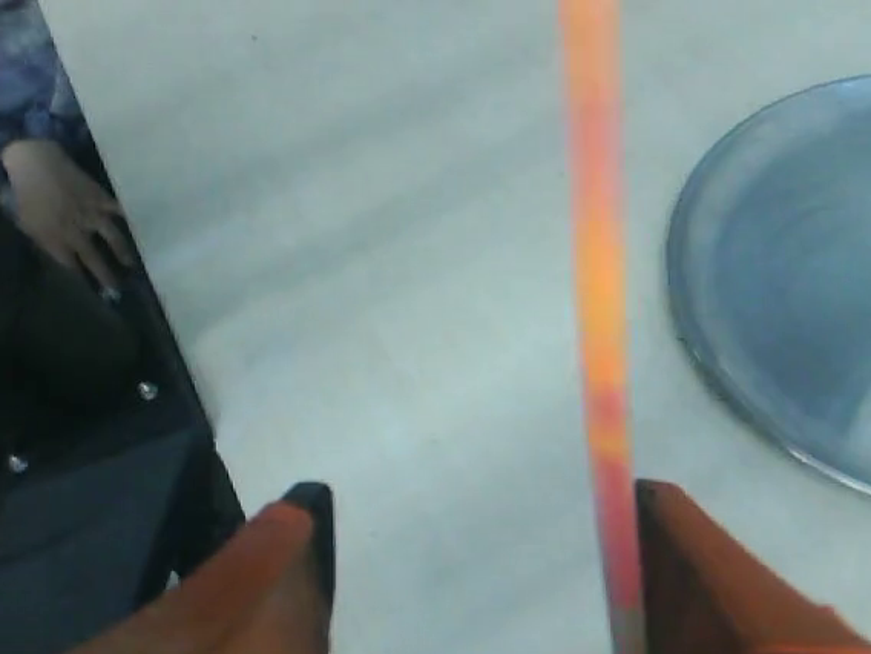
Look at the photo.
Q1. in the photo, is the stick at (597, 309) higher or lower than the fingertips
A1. Higher

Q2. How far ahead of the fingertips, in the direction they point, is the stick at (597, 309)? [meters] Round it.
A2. Around 0.29 m

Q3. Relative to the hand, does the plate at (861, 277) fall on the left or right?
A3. Right

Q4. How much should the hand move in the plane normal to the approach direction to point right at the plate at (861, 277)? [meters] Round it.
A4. Right by 0.20 m, down by 0.04 m

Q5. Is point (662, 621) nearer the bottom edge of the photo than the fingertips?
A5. Yes

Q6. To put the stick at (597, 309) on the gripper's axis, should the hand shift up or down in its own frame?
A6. Down

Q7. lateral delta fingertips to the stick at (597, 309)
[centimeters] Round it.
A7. Right by 6 cm

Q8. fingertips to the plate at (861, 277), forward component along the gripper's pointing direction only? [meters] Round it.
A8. Around 0.28 m

